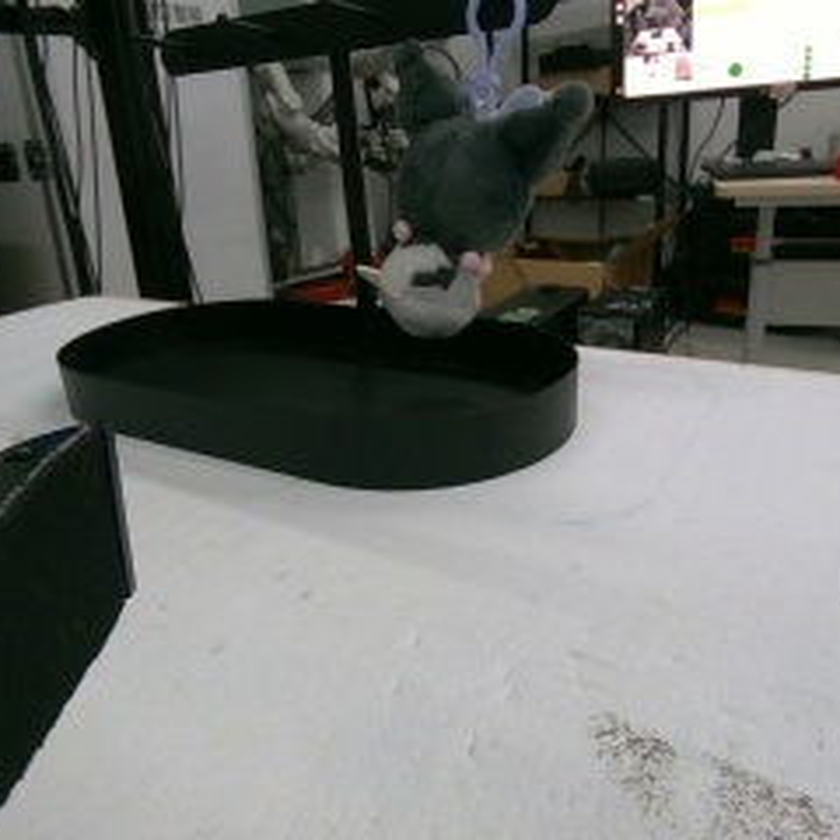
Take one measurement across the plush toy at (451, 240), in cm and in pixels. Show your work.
Actual span ~ 10.4 cm
Edge pixels: (427, 338), (482, 117)
Apparent span = sqrt((482 - 427)**2 + (338 - 117)**2) = 228 px
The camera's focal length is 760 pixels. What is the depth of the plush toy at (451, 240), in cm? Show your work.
Distance from the camera = focal length * actual span / apparent span = 760 * 10.4 / 228 = 34.7 cm
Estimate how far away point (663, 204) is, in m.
2.740
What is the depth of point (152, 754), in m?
0.179
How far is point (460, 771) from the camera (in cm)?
16.8
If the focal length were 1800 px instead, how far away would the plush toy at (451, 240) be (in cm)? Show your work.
Distance from the camera = focal length * actual span / apparent span = 1800 * 10.4 / 228 = 82.1 cm
